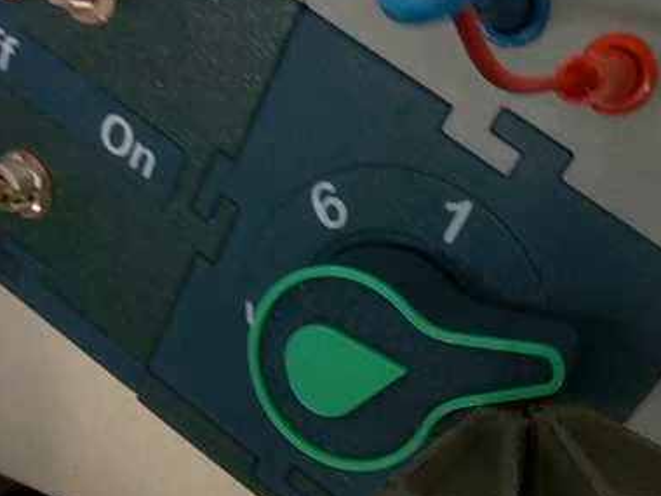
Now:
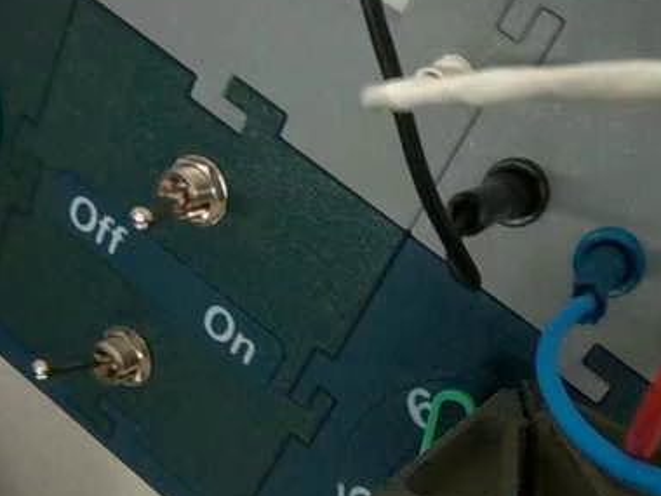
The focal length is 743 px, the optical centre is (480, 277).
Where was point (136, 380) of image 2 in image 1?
[36, 209]
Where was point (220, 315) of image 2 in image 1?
[117, 125]
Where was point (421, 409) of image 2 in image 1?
[327, 206]
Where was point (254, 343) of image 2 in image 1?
[154, 153]
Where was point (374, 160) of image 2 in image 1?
out of view
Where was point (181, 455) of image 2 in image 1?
[88, 290]
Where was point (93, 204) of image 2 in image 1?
out of view
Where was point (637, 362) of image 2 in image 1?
[547, 123]
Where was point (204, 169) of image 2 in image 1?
out of view
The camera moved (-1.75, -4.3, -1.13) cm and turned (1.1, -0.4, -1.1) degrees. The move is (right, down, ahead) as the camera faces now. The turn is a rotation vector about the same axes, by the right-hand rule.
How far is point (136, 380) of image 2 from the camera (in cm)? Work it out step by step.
Match in image 1: (36, 209)
Lens distortion: small
Without the rotation = (36, 209) rotated by (-1.1, 0.4, 1.1) degrees = (45, 215)
Parallax in y = 215 − 380 = -165 px
Pixels from centre = 215 − 277 = -62 px
Depth = (focal length × move down − pixels from centre × move ahead) / parallax = (743 × (-4.3) − (-62) × (-1.13)) / (-165) = (-3194.9 − 70.06) / (-165) = -3264.96 / (-165) = 19.8 cm
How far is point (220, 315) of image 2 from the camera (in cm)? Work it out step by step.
Match in image 1: (117, 125)
Lens distortion: small
Without the rotation = (117, 125) rotated by (-1.1, 0.4, 1.1) degrees = (128, 133)
Parallax in y = 133 − 315 = -182 px
Pixels from centre = 133 − 277 = -144 px
Depth = (focal length × move down − pixels from centre × move ahead) / parallax = (743 × (-4.3) − (-144) × (-1.13)) / (-182) = (-3194.9 − 162.72) / (-182) = -3357.62 / (-182) = 18.4 cm
